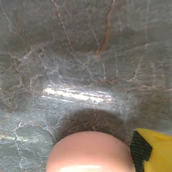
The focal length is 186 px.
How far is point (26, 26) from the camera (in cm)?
8.3
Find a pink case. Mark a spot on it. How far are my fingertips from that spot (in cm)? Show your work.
Where the fingertips would meet: pixel (62, 136), depth ≈ 9.3 cm
Pink case: pixel (91, 158), depth ≈ 8.6 cm
Forward = object depth - fingertip depth = 8.6 - 9.3 = -0.7 cm
Right of the fingertips ≈ 1.3 cm
Down from the fingertips ≈ 0.8 cm
Straight-line distance = √(forward² + right² + down²) = √((-0.7)² + 1.3² + 0.8²) = 1.7 cm
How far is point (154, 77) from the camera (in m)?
0.086
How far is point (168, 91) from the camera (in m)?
0.088
